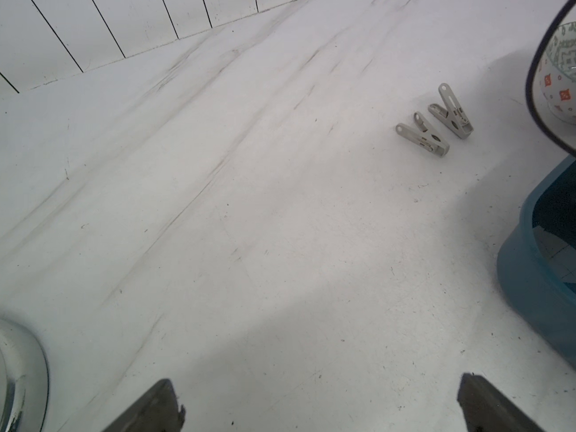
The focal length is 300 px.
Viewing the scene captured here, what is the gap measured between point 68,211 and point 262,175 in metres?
0.179

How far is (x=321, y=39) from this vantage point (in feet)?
1.293

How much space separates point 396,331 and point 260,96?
0.270m

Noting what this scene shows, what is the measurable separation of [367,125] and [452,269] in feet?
0.522

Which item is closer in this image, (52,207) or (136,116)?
(52,207)

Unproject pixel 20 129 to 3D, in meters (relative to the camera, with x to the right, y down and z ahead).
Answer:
(-0.290, -0.088, 0.352)

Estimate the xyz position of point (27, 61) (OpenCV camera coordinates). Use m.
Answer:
(-0.313, -0.175, 0.391)

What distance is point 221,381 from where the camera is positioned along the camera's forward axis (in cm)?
20.6

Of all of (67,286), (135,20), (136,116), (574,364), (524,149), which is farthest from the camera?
(135,20)

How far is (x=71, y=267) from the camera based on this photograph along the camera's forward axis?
0.260 metres

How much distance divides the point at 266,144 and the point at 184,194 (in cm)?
9.3

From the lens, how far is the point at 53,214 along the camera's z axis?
0.290 m

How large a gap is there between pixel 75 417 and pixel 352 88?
1.191ft

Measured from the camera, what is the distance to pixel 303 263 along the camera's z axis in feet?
0.793

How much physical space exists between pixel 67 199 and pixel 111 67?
19.0 cm

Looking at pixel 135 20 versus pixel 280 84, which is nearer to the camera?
pixel 280 84

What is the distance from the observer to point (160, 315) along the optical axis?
233 millimetres

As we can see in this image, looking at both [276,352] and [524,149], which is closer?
[276,352]

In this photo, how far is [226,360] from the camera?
0.212 m

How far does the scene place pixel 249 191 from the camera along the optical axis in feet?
0.924

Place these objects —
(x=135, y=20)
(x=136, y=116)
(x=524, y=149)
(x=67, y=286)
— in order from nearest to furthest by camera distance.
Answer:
(x=67, y=286), (x=524, y=149), (x=136, y=116), (x=135, y=20)

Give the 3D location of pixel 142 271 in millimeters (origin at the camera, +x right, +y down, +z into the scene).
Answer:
(-117, 43, 252)

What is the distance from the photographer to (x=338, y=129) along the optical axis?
12.22 inches
